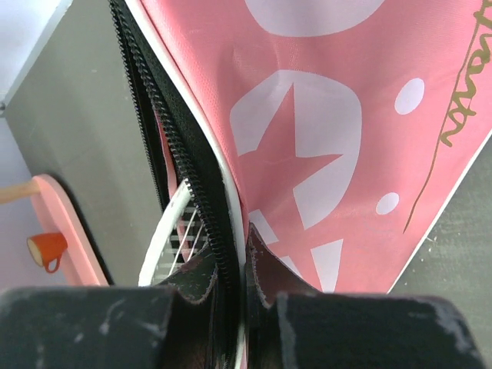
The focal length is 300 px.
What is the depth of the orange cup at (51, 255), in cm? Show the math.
Physical size: about 8.1 cm
Edges: (43, 233), (57, 269)
Size in the image = sqrt((57 - 43)^2 + (269 - 233)^2) = 39 px
Distance from the camera = focal length * physical size / size in the image = 300 * 8.1 / 39 = 62.3 cm
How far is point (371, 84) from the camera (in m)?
0.191
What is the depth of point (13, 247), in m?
0.706
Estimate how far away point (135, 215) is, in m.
0.490
